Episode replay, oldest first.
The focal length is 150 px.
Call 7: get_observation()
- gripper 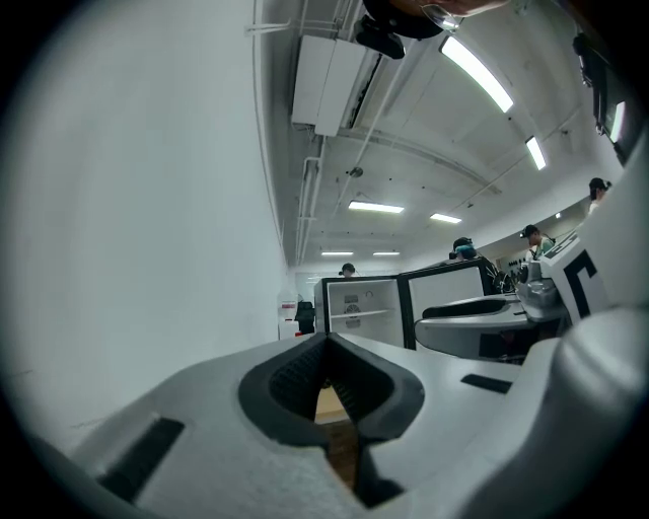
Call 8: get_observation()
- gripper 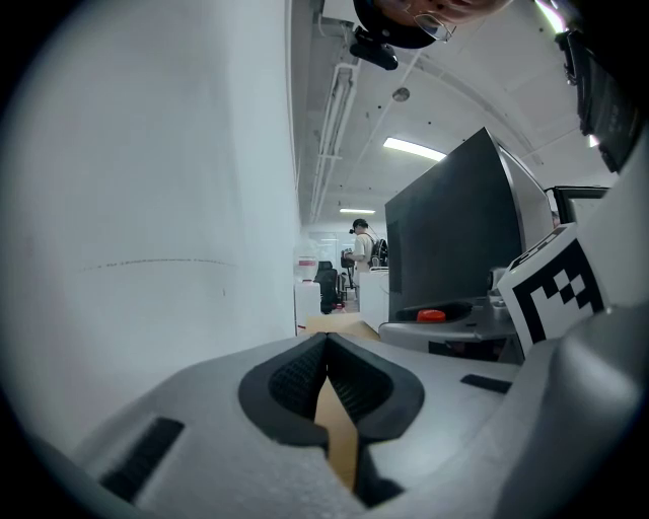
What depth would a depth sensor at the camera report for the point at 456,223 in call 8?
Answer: approx. 0.7 feet
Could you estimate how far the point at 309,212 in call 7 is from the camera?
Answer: approx. 10.0 feet
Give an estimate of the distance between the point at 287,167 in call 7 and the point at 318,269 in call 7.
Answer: approx. 13.1 feet
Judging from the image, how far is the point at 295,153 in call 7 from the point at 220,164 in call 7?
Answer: approx. 7.4 feet
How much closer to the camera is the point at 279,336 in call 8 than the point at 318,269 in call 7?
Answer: 17.0 feet
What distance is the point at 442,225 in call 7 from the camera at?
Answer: approx. 14.4 feet
